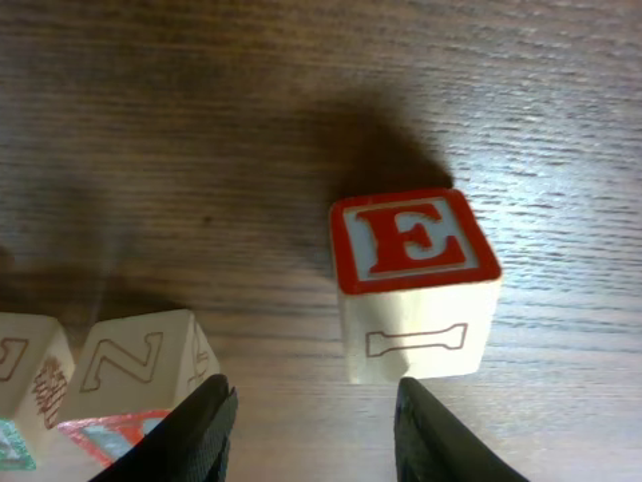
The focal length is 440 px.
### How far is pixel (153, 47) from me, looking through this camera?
Its depth is about 7.7 cm.

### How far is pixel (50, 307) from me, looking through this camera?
Its depth is about 11.8 cm.

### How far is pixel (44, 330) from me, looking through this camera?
Its depth is about 11.8 cm.

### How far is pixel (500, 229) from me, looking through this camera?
Its depth is about 11.0 cm.

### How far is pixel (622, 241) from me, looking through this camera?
Its depth is about 11.6 cm.

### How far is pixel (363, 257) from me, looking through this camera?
Its depth is about 8.8 cm.

